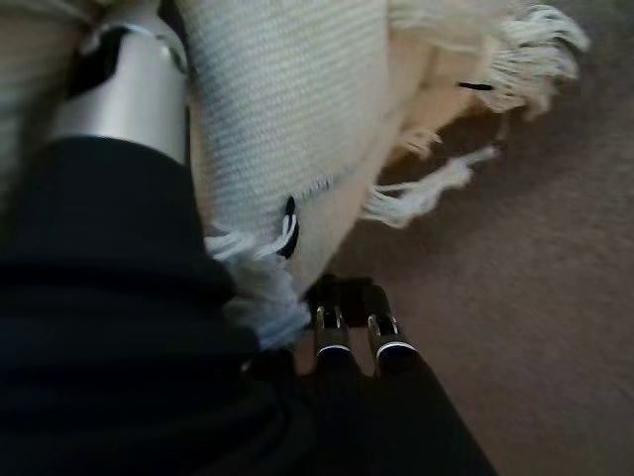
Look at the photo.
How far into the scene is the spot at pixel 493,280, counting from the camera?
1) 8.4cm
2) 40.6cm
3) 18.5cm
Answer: 3
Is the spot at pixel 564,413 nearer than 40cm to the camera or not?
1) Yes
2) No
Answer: 1
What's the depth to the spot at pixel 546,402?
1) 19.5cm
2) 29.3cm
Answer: 1
